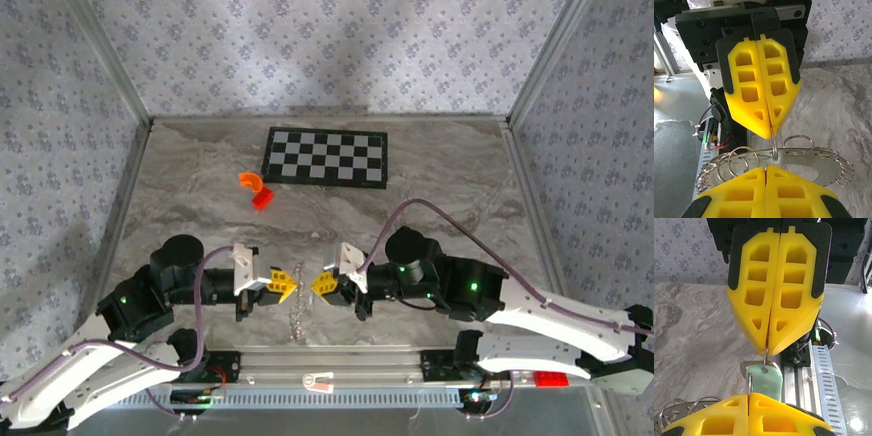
Looking at point (687, 359) and the pale teal key seen at (766, 381), what sits nearer the lens is the pale teal key seen at (766, 381).
Looking at point (710, 364) and point (698, 398), what sits nearer the lens is point (698, 398).
Looking at point (666, 269) and point (838, 278), what sits nearer the lens is point (838, 278).
Looking at point (756, 301) and point (774, 407), what sits nearer the lens is point (774, 407).
